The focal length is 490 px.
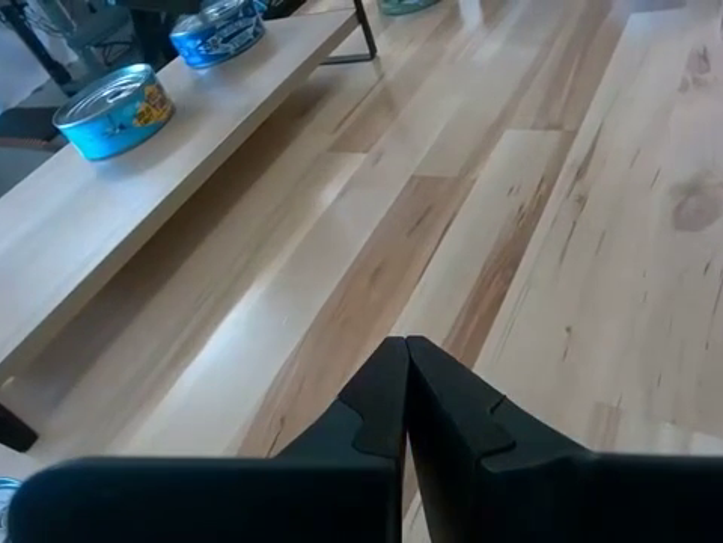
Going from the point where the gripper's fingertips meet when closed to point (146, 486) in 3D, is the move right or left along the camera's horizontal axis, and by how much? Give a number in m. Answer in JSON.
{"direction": "left", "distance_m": 0.026}

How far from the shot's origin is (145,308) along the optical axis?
0.309m

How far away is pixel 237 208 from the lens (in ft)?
1.155

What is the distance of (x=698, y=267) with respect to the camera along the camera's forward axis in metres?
0.200

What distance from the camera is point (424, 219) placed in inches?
10.94

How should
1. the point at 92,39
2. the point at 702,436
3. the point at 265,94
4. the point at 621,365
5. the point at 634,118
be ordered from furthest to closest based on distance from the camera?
the point at 92,39 > the point at 265,94 > the point at 634,118 > the point at 621,365 > the point at 702,436

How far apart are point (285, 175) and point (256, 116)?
0.046 metres

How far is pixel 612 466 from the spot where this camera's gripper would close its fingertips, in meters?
0.075

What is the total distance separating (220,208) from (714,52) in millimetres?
336

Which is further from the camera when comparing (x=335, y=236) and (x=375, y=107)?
(x=375, y=107)

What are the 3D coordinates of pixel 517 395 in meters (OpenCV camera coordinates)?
(0.061, 0.049, 0.190)

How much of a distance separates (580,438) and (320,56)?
34.0 centimetres

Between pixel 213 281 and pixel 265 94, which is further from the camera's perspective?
pixel 265 94

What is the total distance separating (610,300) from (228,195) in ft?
0.896

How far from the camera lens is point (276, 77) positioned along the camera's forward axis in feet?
1.232

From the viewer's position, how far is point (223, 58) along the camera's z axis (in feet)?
1.451

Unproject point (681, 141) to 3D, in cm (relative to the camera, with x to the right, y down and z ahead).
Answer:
(16.7, -6.8, 25.2)

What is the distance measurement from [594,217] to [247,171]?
0.255 metres

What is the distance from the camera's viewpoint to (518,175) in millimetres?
276

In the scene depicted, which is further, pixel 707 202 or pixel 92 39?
pixel 92 39

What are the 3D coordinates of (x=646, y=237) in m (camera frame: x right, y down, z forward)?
(0.129, -0.015, 0.219)

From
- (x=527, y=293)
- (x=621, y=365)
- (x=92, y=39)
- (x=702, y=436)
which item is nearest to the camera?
(x=702, y=436)

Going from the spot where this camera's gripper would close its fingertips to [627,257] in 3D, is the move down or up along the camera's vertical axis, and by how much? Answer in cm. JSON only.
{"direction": "up", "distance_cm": 2.6}

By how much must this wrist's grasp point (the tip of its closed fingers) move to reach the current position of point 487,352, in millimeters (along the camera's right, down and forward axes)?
(43, 14, 98)

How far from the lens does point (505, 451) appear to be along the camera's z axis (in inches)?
2.30

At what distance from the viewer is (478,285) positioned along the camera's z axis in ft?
0.764

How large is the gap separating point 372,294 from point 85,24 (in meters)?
4.036
